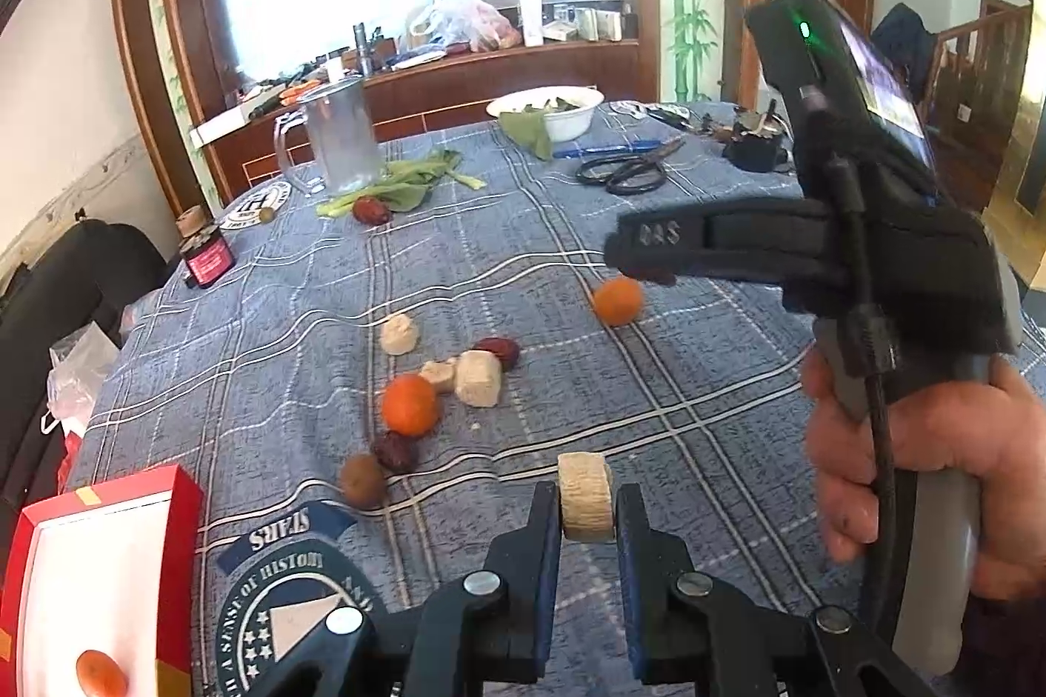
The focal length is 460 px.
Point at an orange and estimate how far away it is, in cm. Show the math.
Location: (409, 399)
Edge pixels: (410, 373), (410, 437)
Span in the image = 437 - 373 = 64 px
Real span: about 3.3 cm
Depth = focal length * real span / span in the image = 460 * 3.3 / 64 = 23.7 cm
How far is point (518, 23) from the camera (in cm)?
79.1
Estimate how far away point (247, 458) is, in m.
0.224
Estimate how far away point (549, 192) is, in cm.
42.1
